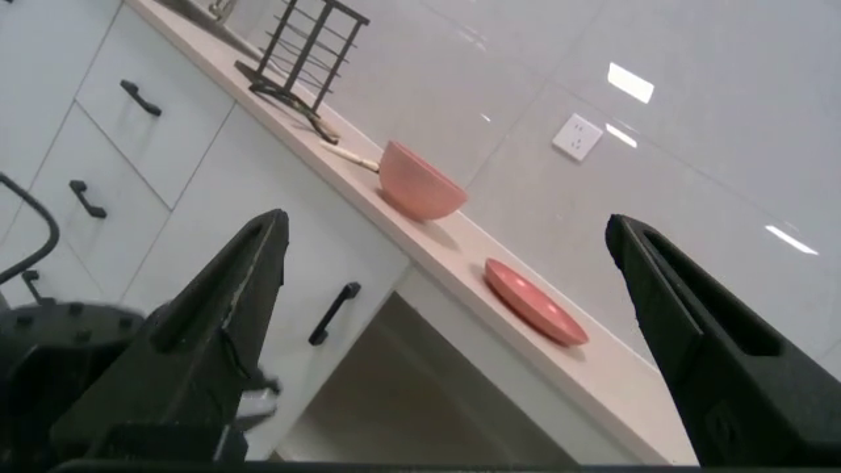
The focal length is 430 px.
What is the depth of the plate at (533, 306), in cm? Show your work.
Physical size ≈ 15.5 cm
Opposite edges: (485, 267), (580, 343)
Size in pixels = sqrt((580 - 485)^2 + (343 - 267)^2) = 122 px
Depth = focal length * physical size / size in pixels = 430 * 15.5 / 122 = 54.6 cm
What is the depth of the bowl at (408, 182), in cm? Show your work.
Physical size ≈ 12.2 cm
Opposite edges: (380, 162), (449, 213)
Size in pixels = sqrt((449 - 380)^2 + (213 - 162)^2) = 86 px
Depth = focal length * physical size / size in pixels = 430 * 12.2 / 86 = 61.0 cm
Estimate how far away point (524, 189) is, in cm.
107.3
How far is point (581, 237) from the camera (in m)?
1.017
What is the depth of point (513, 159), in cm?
109.0
